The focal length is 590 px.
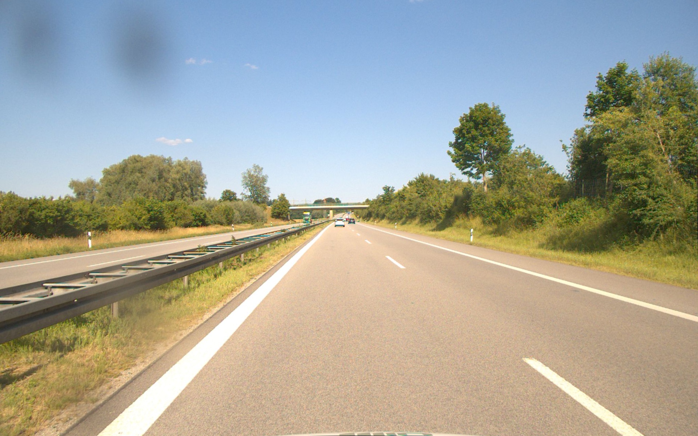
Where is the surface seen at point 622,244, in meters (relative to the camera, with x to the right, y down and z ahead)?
(11.48, 1.23, 25.13)

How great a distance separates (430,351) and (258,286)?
689cm

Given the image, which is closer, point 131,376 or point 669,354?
point 131,376

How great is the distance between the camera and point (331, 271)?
16703 millimetres

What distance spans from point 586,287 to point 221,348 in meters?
9.38

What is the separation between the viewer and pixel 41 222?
47.4 m

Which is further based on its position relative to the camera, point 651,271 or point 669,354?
point 651,271

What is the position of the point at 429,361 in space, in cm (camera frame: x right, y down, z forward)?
(81, 151, 631)

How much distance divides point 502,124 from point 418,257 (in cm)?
3457

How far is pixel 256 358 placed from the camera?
20.9 feet

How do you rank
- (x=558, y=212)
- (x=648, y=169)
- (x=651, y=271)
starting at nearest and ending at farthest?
(x=651, y=271), (x=648, y=169), (x=558, y=212)

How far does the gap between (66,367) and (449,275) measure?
11.6 m

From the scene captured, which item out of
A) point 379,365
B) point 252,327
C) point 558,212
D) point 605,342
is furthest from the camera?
point 558,212

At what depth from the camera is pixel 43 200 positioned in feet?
163

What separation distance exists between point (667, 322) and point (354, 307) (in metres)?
4.91

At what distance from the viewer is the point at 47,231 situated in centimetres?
5213

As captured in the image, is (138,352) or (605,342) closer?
(138,352)

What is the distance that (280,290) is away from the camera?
1236 cm

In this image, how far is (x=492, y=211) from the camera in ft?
161

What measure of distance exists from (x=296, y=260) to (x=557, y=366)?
49.9 ft

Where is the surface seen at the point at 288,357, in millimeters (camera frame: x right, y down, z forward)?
(-730, 1500, 6463)

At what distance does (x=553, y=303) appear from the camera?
10.8 meters

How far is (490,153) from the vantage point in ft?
184
